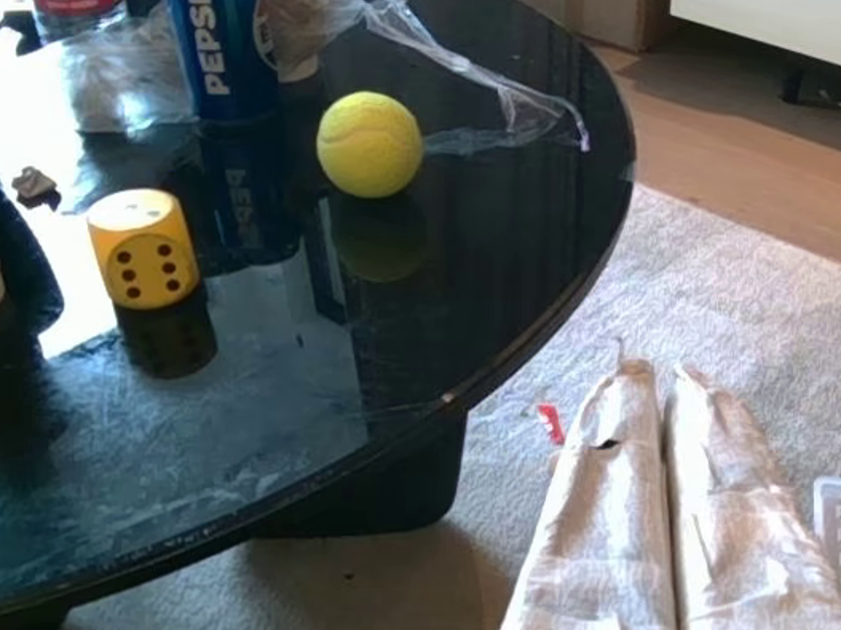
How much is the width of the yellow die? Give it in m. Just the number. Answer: 0.049
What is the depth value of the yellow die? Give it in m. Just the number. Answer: 0.560
